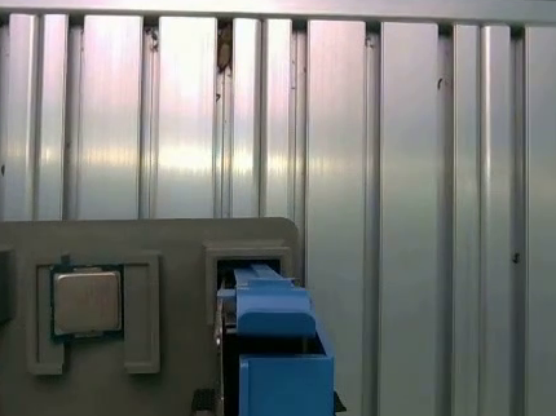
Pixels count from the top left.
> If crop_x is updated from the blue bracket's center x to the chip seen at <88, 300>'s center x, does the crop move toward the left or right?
Left.
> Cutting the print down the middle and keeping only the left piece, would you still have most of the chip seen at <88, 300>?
Yes.
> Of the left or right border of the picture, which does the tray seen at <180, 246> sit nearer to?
Left.
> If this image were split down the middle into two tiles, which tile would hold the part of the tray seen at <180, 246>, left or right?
Left.
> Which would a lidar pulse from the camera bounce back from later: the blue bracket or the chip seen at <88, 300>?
The chip.
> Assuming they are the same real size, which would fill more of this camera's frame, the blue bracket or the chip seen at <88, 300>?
The blue bracket.
